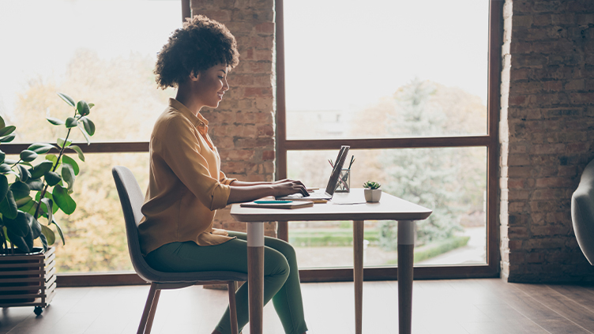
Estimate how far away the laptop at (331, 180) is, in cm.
186.3
